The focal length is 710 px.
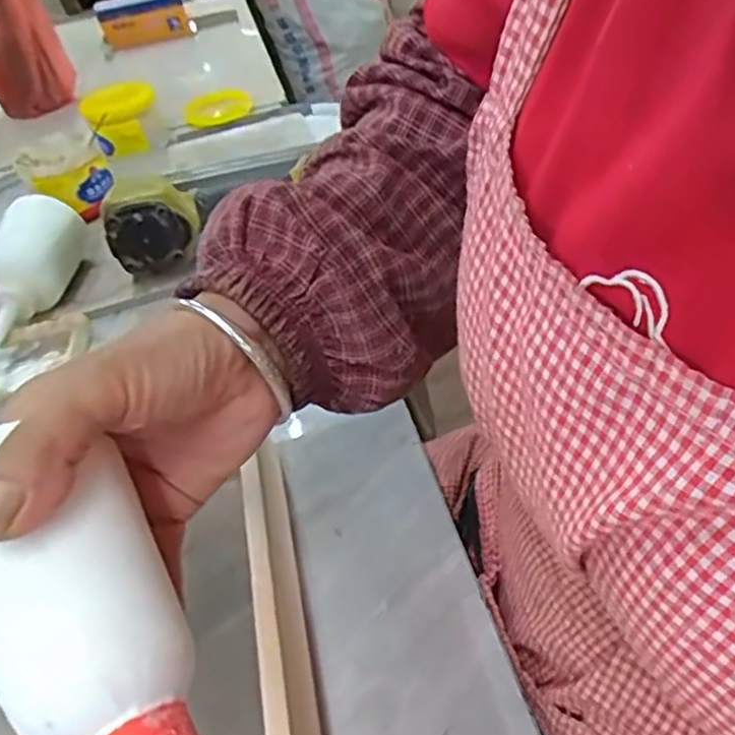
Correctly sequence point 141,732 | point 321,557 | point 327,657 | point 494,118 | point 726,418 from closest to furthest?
point 726,418
point 141,732
point 494,118
point 327,657
point 321,557

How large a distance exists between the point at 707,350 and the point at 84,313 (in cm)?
53.9

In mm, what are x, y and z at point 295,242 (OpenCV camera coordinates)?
(-26, -48, 288)

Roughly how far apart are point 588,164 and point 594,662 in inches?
7.23

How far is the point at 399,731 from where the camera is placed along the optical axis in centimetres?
29.1

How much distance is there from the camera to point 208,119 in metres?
0.89

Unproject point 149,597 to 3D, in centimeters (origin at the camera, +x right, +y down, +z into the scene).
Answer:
(-6.4, 6.9, 22.0)

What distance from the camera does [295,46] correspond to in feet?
7.21

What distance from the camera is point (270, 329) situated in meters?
0.28

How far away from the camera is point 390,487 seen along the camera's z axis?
0.40 m

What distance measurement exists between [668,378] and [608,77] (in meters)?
0.07

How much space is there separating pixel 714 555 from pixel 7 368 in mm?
538

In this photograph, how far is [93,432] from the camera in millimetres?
233

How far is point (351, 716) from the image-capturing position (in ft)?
0.99

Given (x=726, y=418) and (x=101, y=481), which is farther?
(x=101, y=481)

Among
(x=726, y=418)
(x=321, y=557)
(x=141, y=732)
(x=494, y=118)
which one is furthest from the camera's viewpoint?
(x=321, y=557)

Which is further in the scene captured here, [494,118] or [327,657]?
[327,657]

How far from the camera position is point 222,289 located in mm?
280

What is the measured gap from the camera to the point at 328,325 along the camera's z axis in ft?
0.96

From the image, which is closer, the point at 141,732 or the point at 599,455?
the point at 599,455

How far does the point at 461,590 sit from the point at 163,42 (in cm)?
109.5

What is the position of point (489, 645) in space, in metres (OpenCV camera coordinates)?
(0.055, 0.125, 0.310)
